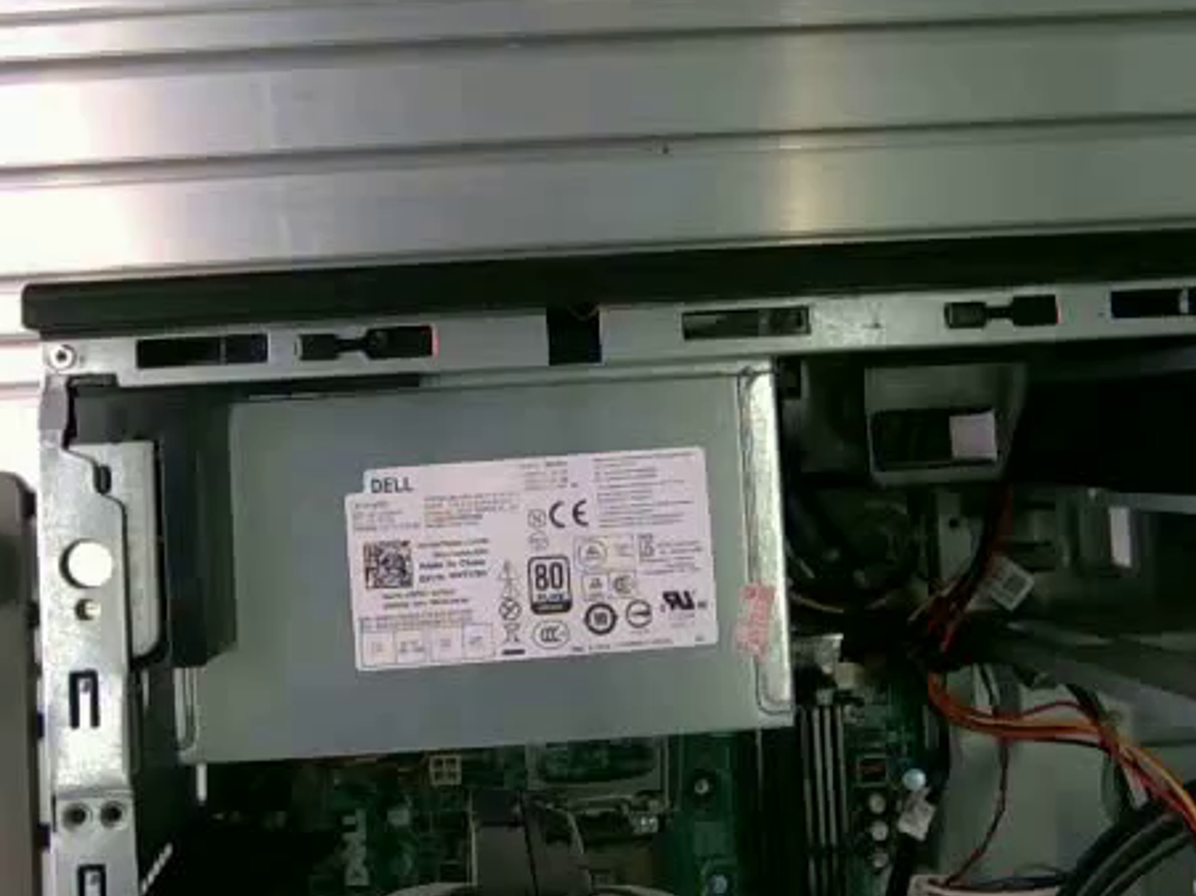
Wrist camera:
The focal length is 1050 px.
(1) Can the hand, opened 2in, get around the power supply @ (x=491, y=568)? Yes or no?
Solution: No
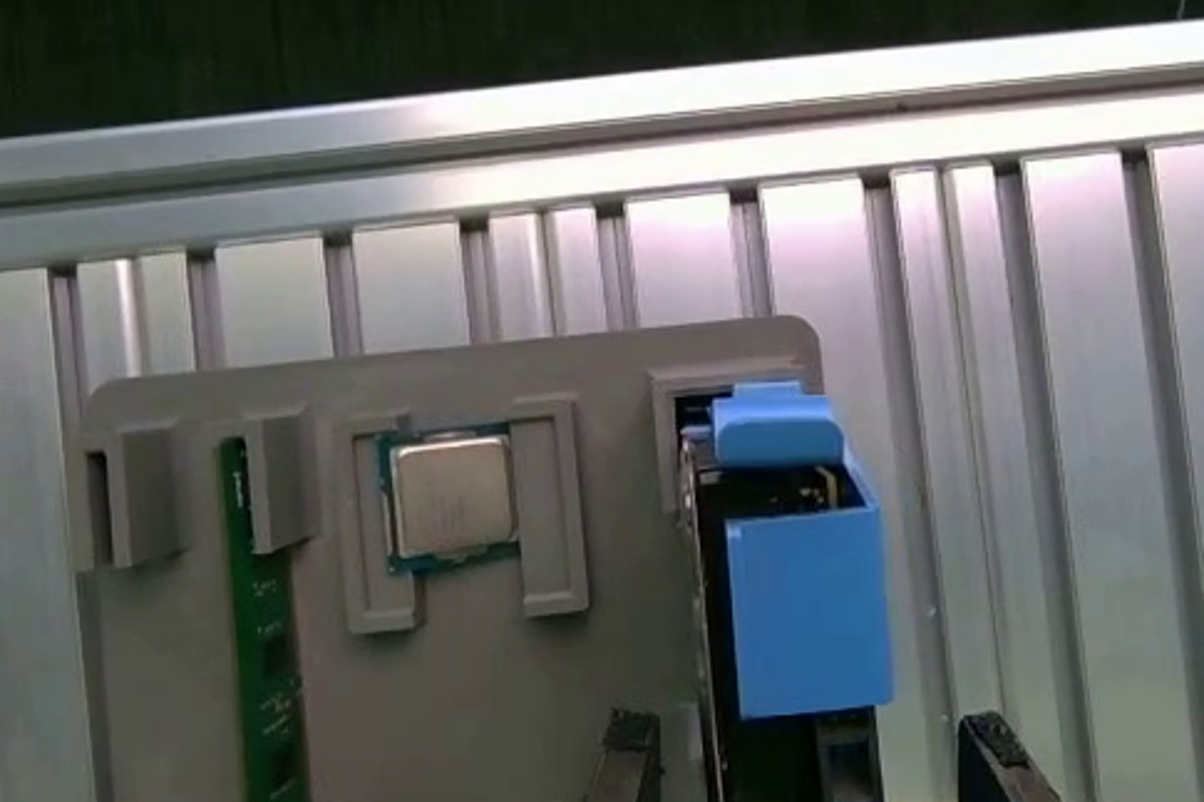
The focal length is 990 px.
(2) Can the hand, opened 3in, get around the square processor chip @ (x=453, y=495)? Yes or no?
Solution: Yes
